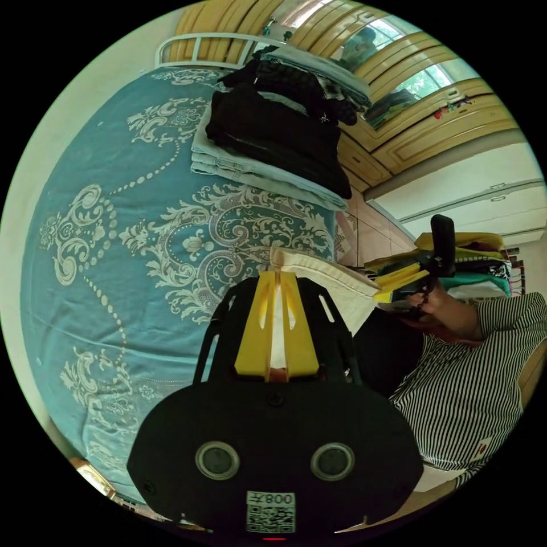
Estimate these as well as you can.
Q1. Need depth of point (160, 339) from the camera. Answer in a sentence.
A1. The distance from the camera to point (160, 339) is 430mm.

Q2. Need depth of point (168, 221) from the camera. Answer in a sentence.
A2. The distance from the camera to point (168, 221) is 452mm.

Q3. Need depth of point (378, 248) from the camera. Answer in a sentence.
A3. The distance from the camera to point (378, 248) is 2631mm.

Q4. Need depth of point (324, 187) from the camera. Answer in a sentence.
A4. The distance from the camera to point (324, 187) is 611mm.

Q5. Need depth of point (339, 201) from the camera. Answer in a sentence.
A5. The distance from the camera to point (339, 201) is 687mm.

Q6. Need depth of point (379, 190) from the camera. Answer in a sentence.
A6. The distance from the camera to point (379, 190) is 2178mm.

